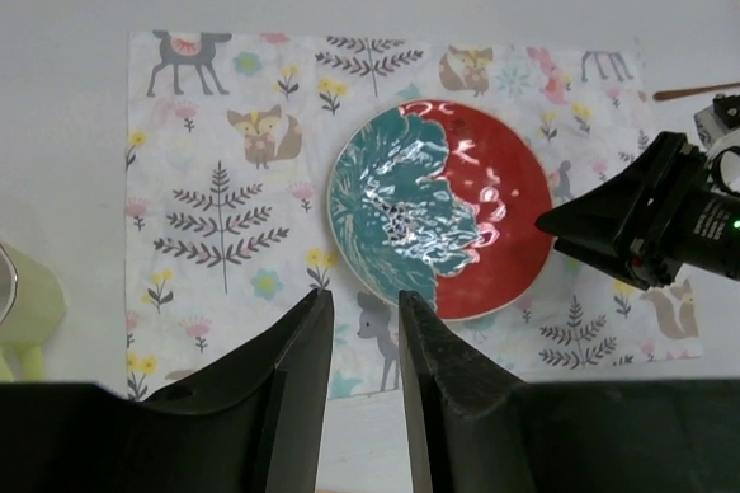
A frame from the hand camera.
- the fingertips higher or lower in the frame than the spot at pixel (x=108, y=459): higher
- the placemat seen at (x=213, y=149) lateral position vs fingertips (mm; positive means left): 145
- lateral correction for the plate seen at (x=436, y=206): right
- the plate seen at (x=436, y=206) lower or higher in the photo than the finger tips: higher
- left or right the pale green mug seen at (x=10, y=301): left
